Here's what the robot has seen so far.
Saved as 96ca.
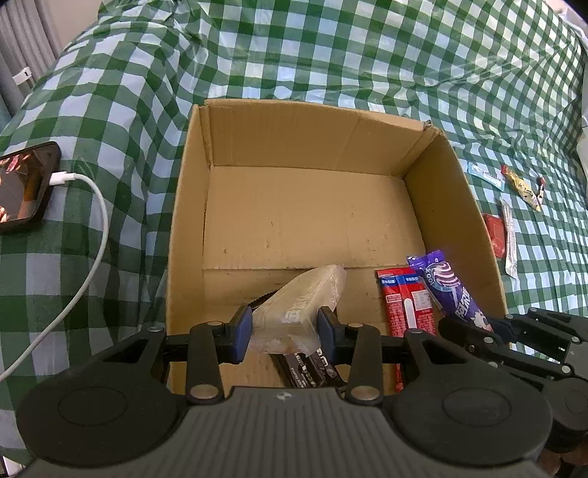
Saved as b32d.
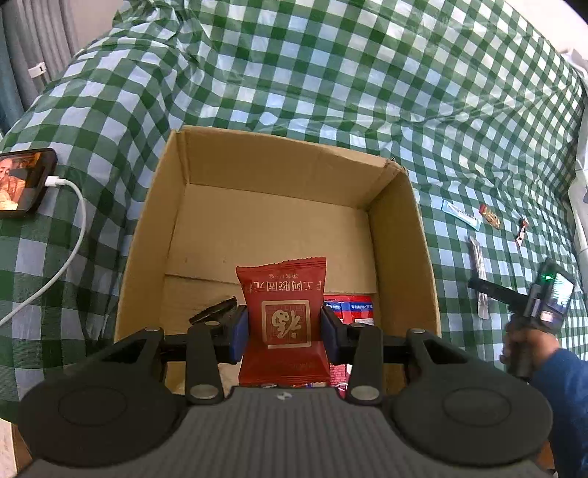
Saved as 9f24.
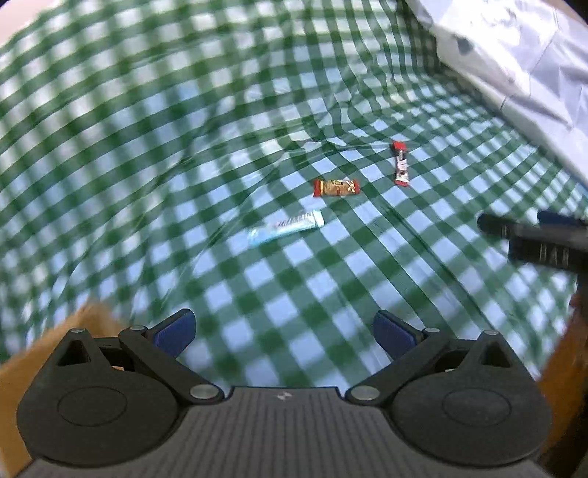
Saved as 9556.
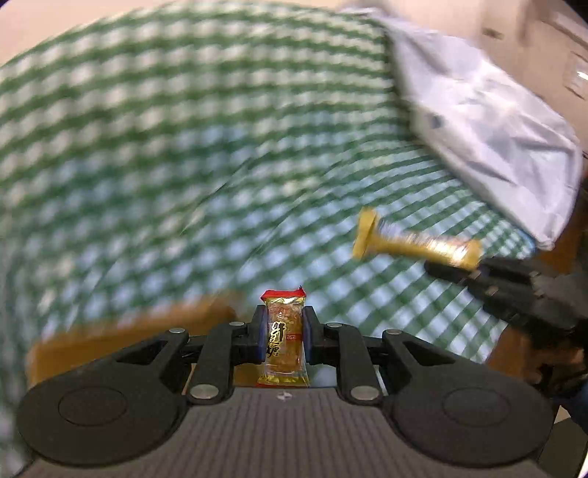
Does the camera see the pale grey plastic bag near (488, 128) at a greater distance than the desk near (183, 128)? yes
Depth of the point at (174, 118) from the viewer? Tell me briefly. I'd estimate 17.0 inches.
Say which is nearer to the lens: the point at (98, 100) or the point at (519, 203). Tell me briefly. The point at (98, 100) is the nearer one.
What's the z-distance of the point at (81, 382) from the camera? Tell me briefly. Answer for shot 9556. Approximately 2.0 inches.
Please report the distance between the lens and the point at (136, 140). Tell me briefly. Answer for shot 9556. About 16.2 inches.
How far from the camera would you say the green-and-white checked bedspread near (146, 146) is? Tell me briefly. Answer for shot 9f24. Somewhere near 15.8 inches.
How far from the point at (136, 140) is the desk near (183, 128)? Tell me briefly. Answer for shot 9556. They're about 3.6 inches apart.
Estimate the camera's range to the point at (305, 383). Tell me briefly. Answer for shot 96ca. 8.8 inches or so.
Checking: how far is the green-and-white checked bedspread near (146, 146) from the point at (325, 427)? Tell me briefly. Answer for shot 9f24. Roughly 18.7 inches in a straight line.
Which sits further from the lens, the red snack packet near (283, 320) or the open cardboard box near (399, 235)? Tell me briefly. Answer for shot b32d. The open cardboard box, it's more distant.
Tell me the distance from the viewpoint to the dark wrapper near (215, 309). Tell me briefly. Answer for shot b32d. About 10.9 inches.
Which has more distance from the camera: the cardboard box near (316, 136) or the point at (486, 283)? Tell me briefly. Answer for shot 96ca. The cardboard box near (316, 136) is further.
